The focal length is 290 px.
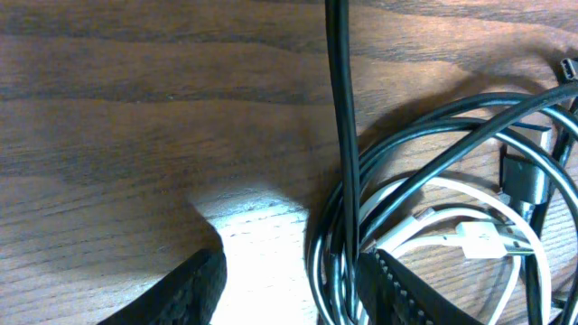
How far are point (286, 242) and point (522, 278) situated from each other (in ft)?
0.423

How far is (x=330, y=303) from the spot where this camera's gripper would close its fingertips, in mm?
27

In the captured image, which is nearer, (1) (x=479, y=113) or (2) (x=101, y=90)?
(2) (x=101, y=90)

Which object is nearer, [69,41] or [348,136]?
[69,41]

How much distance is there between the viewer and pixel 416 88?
0.312 feet

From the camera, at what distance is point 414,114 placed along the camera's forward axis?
98 mm

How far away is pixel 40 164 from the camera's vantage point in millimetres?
74

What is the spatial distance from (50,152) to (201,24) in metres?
0.050

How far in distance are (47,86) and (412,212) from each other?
0.118 meters

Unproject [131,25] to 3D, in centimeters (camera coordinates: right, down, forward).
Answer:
(-3.8, -3.3, 6.9)

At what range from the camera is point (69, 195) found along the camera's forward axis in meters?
0.078

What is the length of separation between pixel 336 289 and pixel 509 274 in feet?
0.325

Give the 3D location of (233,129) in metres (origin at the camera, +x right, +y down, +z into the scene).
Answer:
(-0.016, -0.010, 0.084)

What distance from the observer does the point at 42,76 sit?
0.223 ft

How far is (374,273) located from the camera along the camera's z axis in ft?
0.277

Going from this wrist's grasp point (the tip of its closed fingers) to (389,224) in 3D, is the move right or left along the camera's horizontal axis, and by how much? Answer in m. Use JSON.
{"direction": "right", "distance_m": 0.038}

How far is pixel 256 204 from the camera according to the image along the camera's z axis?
93mm

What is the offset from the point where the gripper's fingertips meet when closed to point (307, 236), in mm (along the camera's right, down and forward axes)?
(7, -8, 7)

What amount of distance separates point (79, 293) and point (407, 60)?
0.123 metres

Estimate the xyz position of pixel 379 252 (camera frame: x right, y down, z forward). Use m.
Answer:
(0.027, 0.028, 0.090)

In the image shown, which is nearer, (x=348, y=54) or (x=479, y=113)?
(x=348, y=54)

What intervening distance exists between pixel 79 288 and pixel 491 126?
13.7cm

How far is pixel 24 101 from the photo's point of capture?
69 millimetres

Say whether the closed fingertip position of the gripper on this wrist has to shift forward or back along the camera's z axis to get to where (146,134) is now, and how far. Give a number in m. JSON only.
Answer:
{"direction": "back", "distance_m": 0.017}

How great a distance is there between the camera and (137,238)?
0.285 feet
